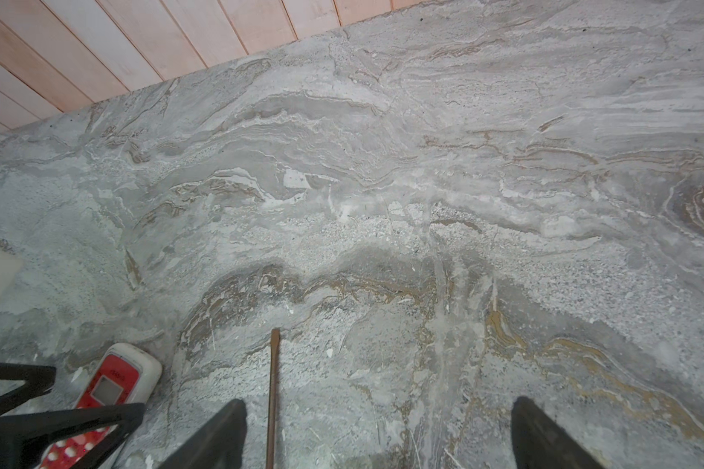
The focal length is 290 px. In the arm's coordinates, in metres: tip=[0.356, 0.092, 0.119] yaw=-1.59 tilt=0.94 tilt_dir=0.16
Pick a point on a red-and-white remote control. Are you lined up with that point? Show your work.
Red-and-white remote control: at (128, 372)
Where the gripper would land if it went straight down: (413, 406)
Gap right in the image ≈ -0.219 m
Gap up in the image ≈ 0.024 m
Image right, in the arm's axes = (cos(yaw), sin(yaw)) = (cos(-1.59), sin(-1.59)) = (-0.019, -1.000)
Image up, in the arm's axes = (-sin(yaw), cos(yaw)) = (1.000, -0.019)
Move = gap right × image right + gap up × image up = -0.219 × (-0.019, -1.000) + 0.024 × (1.000, -0.019) = (0.028, 0.219) m
New position = tip + move = (0.356, 0.092) + (0.028, 0.219) = (0.384, 0.311) m
Length of the move = √(0.028² + 0.219²) = 0.221 m
Lined up (within 0.02 m)? 0.221 ≥ 0.02, so no
